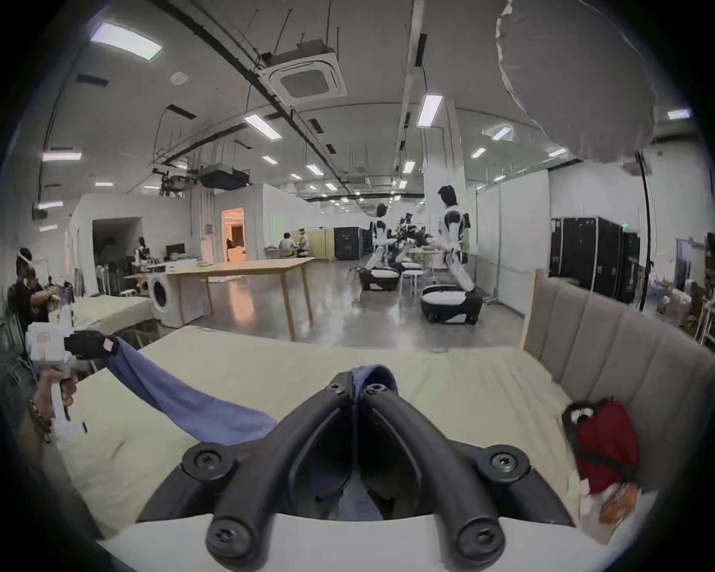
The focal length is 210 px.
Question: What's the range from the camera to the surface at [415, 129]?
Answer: 5.34 metres

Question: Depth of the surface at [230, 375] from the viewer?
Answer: 0.69 metres

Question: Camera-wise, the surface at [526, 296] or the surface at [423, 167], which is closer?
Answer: The surface at [526, 296]

